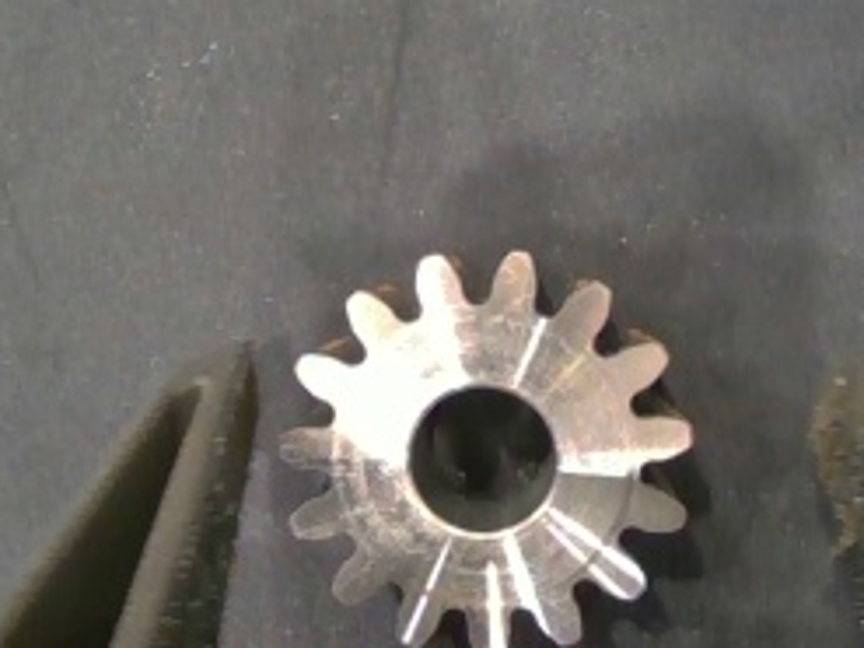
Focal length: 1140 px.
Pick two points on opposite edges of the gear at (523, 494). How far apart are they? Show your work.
True size ≈ 4.0 cm
Edge pixels: (350, 320), (627, 598)
Apparent size = √((627 − 350)² + (598 − 320)²) = 392 px
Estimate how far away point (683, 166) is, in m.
0.134
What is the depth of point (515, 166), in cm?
13.6
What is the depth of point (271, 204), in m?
0.138
